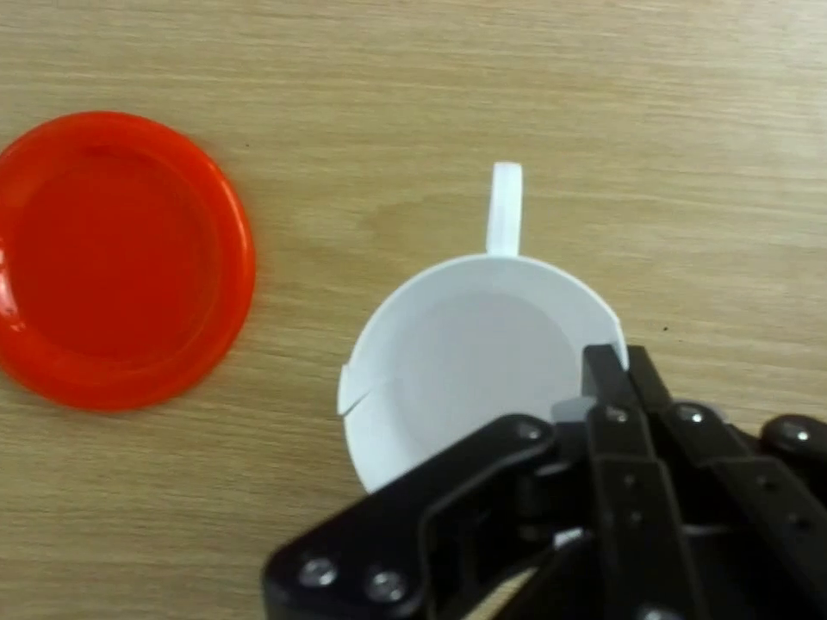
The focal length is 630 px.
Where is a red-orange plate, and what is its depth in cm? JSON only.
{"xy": [111, 258], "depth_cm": 29.3}
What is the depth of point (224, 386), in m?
0.297
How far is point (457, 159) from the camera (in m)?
0.296
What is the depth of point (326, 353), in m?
0.297
